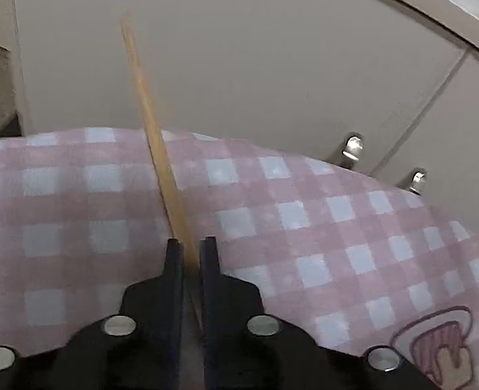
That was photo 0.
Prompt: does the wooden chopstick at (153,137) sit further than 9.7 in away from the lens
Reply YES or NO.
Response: NO

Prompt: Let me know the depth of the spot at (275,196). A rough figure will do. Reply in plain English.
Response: Somewhere near 6 in.

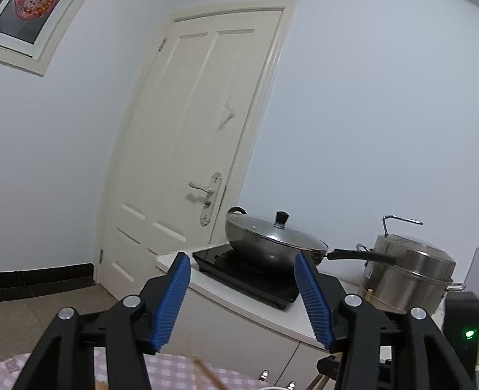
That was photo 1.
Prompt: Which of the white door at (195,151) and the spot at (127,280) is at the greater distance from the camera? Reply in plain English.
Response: the spot at (127,280)

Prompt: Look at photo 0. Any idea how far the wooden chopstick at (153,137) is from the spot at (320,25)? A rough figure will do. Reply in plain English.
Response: Looks like 6 in.

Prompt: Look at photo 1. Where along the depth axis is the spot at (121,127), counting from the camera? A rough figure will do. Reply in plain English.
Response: That's 55 in.

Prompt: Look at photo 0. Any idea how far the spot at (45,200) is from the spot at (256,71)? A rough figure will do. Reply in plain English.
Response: About 8 in.

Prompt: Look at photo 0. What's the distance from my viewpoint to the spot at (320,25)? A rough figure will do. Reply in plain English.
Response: 9 in or so.

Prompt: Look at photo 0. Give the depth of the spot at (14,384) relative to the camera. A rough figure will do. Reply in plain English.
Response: Close to 2 in.

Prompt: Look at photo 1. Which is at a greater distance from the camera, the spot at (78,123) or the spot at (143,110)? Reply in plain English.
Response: the spot at (143,110)

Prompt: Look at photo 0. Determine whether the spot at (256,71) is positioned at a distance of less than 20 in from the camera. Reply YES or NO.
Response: YES

